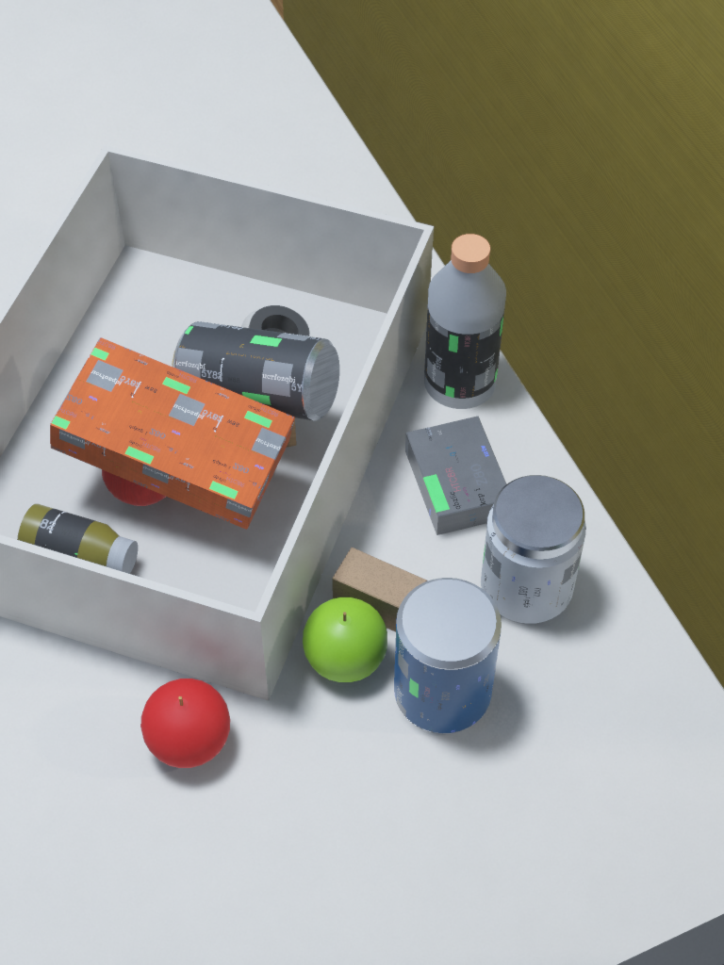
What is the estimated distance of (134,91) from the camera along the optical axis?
5.143 ft

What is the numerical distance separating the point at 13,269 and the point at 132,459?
33.7cm

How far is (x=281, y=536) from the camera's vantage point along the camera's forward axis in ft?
4.13

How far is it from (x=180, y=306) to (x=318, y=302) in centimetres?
12.4

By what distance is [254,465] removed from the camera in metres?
1.20

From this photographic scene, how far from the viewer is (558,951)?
3.505ft

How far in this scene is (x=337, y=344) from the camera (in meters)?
1.37

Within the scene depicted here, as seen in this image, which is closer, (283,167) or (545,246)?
(283,167)

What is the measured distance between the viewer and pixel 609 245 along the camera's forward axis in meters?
1.75

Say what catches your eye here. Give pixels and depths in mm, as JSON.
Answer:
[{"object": "bottle", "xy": [77, 537], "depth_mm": 1209}]

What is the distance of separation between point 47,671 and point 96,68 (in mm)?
693

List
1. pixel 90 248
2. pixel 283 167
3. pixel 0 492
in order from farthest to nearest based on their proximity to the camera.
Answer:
pixel 283 167 > pixel 90 248 > pixel 0 492

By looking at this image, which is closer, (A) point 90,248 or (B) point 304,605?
(B) point 304,605

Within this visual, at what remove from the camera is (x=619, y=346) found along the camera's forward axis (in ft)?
5.95

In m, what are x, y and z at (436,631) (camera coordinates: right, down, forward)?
(0.052, 0.104, 1.086)

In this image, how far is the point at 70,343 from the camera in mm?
1375

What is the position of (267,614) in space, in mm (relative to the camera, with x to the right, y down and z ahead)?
(-67, 93, 1094)

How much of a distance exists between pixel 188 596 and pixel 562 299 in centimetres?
95.8
